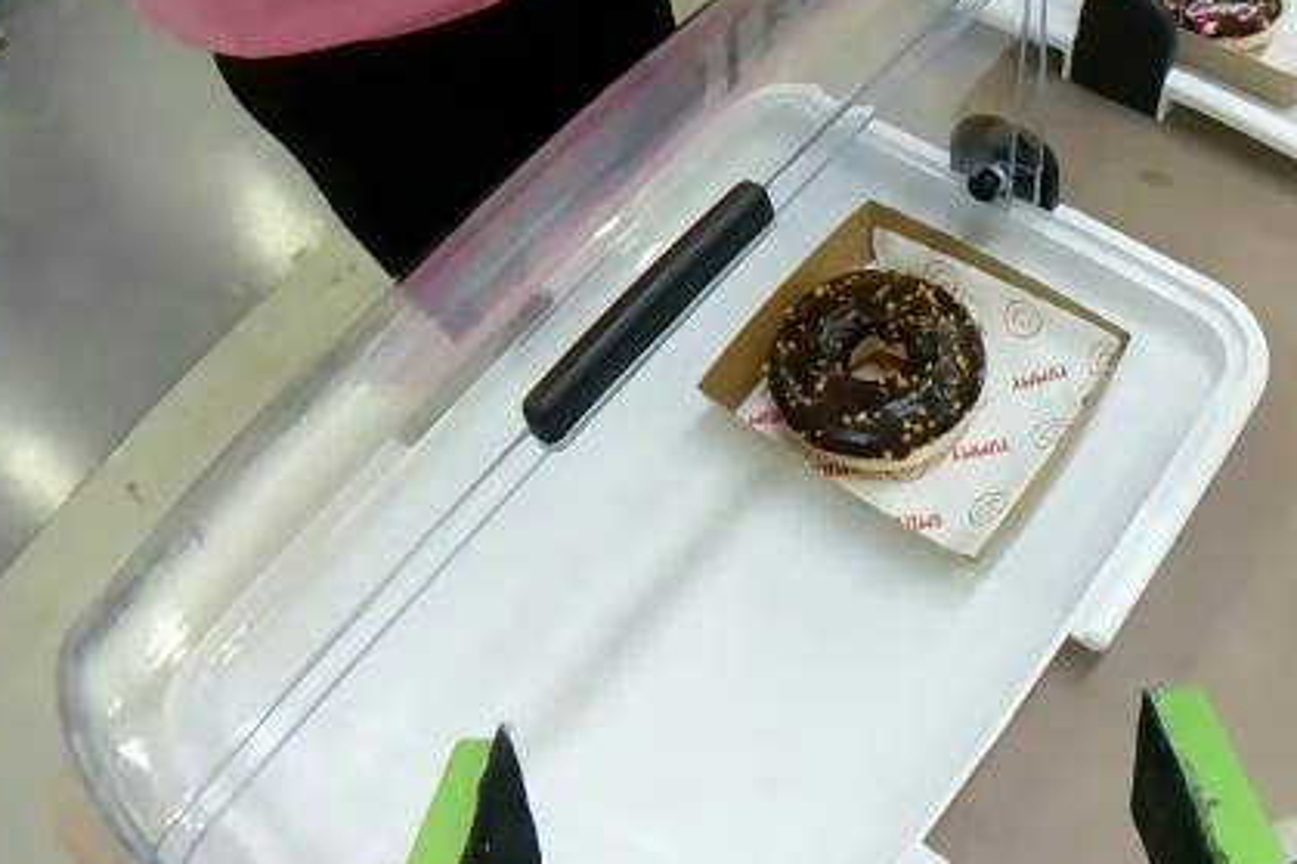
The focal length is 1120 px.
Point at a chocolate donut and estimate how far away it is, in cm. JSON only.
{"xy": [880, 357], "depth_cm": 48.2}
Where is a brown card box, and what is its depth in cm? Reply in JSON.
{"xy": [728, 379], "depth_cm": 48.3}
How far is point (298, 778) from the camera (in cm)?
42.8
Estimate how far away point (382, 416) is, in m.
0.305
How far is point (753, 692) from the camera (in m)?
0.436
